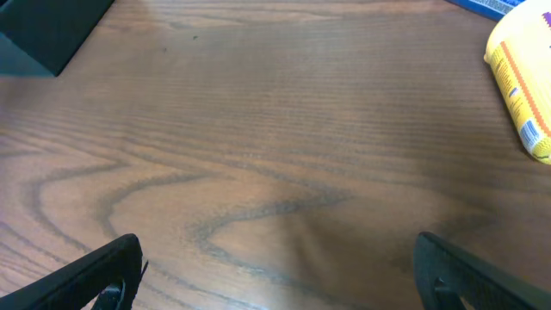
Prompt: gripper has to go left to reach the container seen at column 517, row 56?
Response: No.

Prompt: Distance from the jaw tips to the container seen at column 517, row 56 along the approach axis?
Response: Approx. 100 mm.

